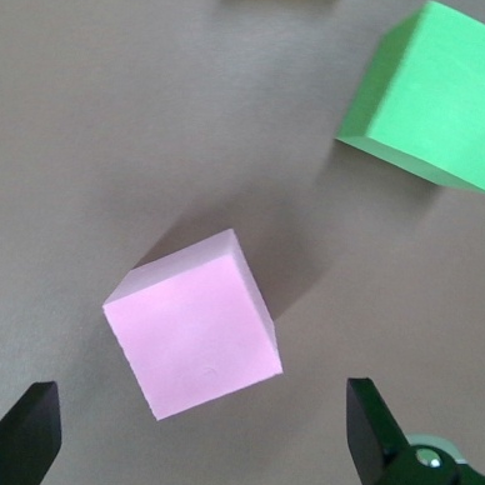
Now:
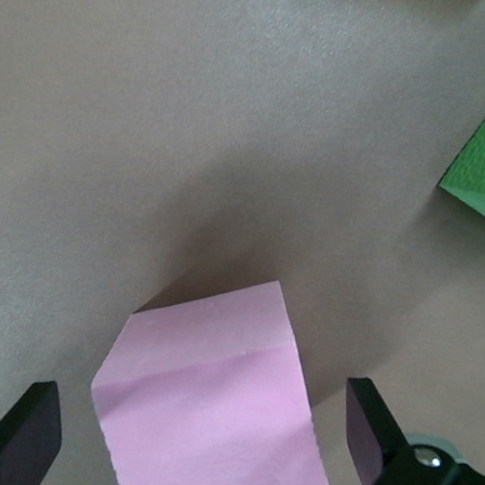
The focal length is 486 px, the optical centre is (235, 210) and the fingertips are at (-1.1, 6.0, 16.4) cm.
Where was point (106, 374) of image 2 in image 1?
[113, 299]
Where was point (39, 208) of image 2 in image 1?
[52, 204]
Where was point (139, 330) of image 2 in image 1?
[135, 275]
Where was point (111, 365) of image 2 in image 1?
[116, 295]
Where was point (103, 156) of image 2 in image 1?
[91, 159]
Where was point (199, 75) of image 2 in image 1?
[149, 89]
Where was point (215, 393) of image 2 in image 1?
[186, 298]
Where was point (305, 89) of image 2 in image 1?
[227, 87]
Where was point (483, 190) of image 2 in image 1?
[350, 134]
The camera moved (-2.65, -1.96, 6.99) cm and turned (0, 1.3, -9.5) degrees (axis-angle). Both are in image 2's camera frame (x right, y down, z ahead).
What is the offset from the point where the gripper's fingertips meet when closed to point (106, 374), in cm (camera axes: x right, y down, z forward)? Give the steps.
Same point in image 1: (113, 299)
Lens distortion: small
With the camera's turn undone = (113, 299) rotated by (0, -1.3, 9.5) degrees = (88, 277)
Shift in y = 277 - 374 = -97 px
Pixels from centre = 277 - 210 = 67 px
Depth = (focal length * move down - pixels from centre * move ahead) / shift = (486 * (-1.96) - 67 * 6.99) / (-97) = (-952.56 - 468.33) / (-97) = -1420.89 / (-97) = 14.6 cm
Right of the camera = (x - centre x) * depth / focal length = (106 - 235) * 14.6 / 486 = -3.9 cm
Down from the camera = (y - centre y) * depth / focal length = (374 - 210) * 14.6 / 486 = 4.9 cm
Offset = (right, down, depth) - fingertips = (-3.9, 4.9, 14.6) - (-1.1, 6.0, 16.4) = (-2.8, -1.1, -1.8) cm
Between the fingers? maybe
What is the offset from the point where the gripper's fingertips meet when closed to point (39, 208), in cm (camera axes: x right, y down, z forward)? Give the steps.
Same point in image 1: (52, 204)
Lens distortion: small
With the camera's turn undone = (52, 204) rotated by (0, -1.3, 9.5) degrees = (43, 173)
Shift in y = 173 - 208 = -35 px
Pixels from centre = 173 - 210 = -37 px
Depth = (focal length * move down - pixels from centre * move ahead) / shift = (486 * (-1.96) - (-37) * 6.99) / (-35) = (-952.56 - (-258.63)) / (-35) = -693.93 / (-35) = 19.8 cm
Right of the camera = (x - centre x) * depth / focal length = (39 - 235) * 19.8 / 486 = -8.0 cm
Down from the camera = (y - centre y) * depth / focal length = (208 - 210) * 19.8 / 486 = -0.1 cm
Offset = (right, down, depth) - fingertips = (-8.0, -0.1, 19.8) - (-1.1, 6.0, 16.4) = (-6.9, -6.1, 3.4) cm
Between the fingers? no
